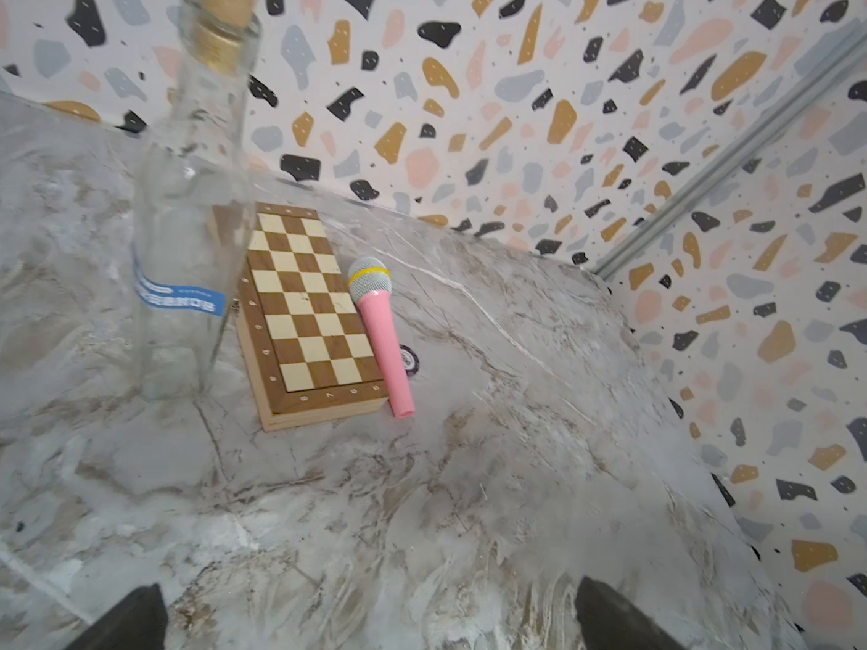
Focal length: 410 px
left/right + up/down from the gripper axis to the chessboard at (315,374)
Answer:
51 mm to the left, then 86 mm down.
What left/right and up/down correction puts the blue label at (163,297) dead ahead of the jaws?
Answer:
119 mm to the left, then 16 mm up.
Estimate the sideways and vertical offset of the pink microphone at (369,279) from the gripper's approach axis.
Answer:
3 mm to the left, then 34 mm down.
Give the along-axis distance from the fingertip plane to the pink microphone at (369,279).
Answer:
Around 384 mm.
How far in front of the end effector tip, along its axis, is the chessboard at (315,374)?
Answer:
Around 272 mm.
